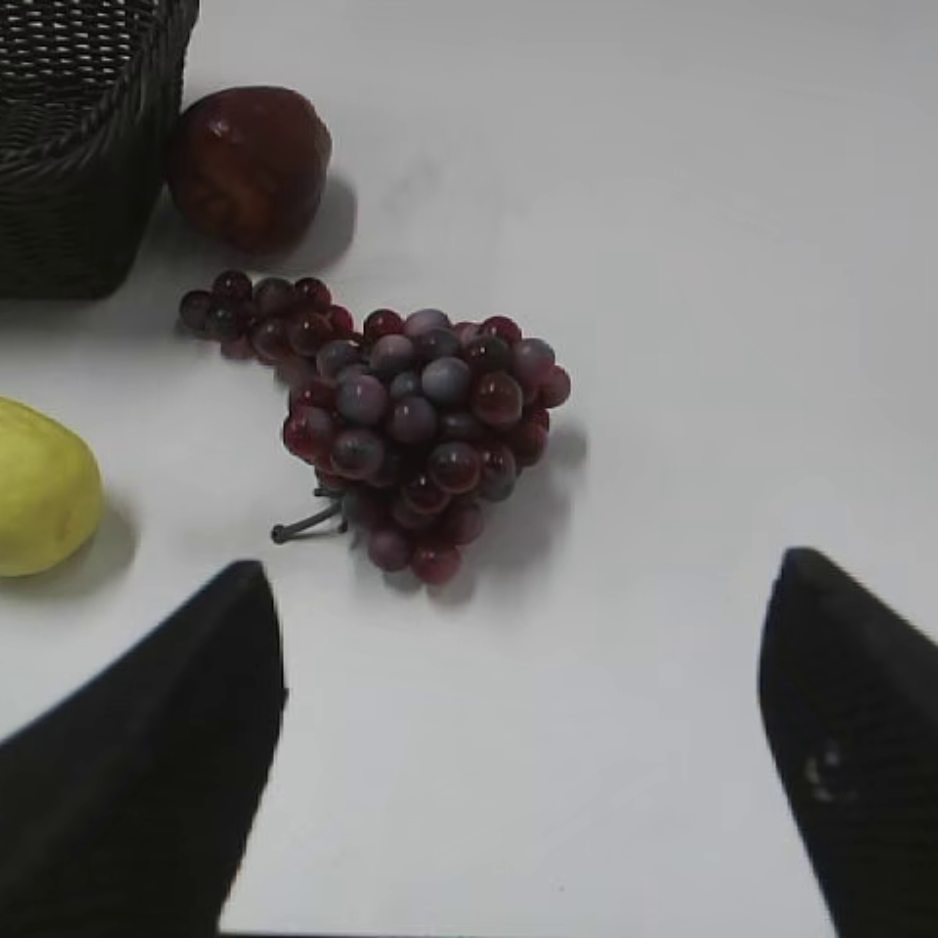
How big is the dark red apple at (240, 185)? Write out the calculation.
True size: about 7.6 cm
Opposite edges: (221, 243), (273, 86)
Size in pixels = sqrt((273 - 221)^2 + (243 - 86)^2) = 165 px
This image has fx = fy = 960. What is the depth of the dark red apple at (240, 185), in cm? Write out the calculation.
Depth = focal length * true size / size in pixels = 960 * 7.6 / 165 = 44.2 cm
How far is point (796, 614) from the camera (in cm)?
11.0
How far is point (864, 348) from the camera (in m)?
0.441
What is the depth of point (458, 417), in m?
0.329
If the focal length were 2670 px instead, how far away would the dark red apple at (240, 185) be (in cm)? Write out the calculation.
Depth = focal length * true size / size in pixels = 2670 * 7.6 / 165 = 123.0 cm
